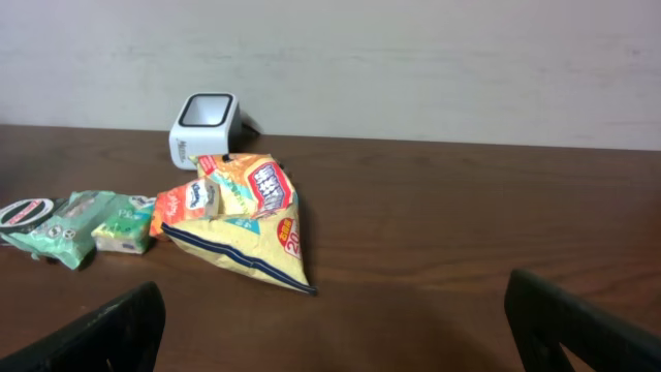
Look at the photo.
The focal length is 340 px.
Is the gripper pointing at the chip bag at pixel 246,239 tightly enough, meaning within 50mm? Answer in JSON.
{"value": false}
By how much should the gripper move forward to bring its tips level with the snack bag at pixel 120,236? Answer in millimeters. Answer in JSON.
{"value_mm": 212}
What is the lateral distance, with direction, from the gripper tips to the snack bag at pixel 120,236? Answer in millimeters. Answer in JSON. Use signs: + is right.
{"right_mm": -211}
How far forward until the jaws are level with the chip bag at pixel 246,239? Answer in millimeters. Answer in JSON.
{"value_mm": 163}
